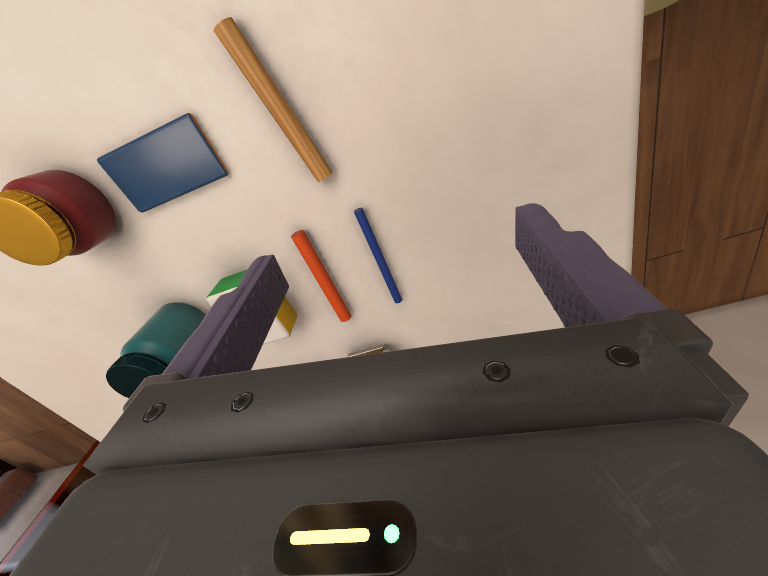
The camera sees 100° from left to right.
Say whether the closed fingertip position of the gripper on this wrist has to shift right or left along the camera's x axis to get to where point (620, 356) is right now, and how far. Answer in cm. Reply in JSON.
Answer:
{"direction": "right", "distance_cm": 3.6}

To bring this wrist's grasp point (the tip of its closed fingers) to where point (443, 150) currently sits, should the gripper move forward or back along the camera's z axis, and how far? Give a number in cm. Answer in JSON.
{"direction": "forward", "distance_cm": 19.4}

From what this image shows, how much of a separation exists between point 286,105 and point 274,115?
0.049 feet

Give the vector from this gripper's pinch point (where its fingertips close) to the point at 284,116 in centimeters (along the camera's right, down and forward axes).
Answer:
(-10.0, -14.7, 16.0)

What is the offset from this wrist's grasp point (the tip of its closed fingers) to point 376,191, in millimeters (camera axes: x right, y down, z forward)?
(-12, -93, 219)

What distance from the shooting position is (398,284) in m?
0.441

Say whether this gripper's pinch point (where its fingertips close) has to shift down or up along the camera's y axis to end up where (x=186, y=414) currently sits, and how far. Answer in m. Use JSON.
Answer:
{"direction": "down", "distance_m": 0.044}

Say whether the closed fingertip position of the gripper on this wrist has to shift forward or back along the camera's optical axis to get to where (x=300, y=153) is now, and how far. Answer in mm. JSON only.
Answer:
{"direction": "forward", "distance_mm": 179}

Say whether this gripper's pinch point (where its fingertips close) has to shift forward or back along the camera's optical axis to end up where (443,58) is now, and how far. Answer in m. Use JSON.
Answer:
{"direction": "forward", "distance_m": 0.149}

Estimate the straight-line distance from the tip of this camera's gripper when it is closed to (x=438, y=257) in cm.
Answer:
27.5

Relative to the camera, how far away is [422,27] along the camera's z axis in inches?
11.34

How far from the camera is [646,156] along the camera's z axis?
1042 millimetres

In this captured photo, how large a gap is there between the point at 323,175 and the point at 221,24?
0.144 m

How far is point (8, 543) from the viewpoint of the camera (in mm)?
1793

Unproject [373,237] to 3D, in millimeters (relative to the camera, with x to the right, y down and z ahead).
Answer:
(-13, -61, 392)

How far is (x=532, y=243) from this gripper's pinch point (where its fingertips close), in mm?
60

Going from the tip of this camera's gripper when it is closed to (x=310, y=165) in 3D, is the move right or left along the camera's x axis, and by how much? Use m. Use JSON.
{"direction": "left", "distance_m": 0.080}

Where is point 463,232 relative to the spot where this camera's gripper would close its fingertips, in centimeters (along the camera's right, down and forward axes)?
(9.4, -5.1, 24.6)

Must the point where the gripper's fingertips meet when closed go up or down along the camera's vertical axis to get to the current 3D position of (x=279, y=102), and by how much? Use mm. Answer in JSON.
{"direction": "up", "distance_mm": 158}
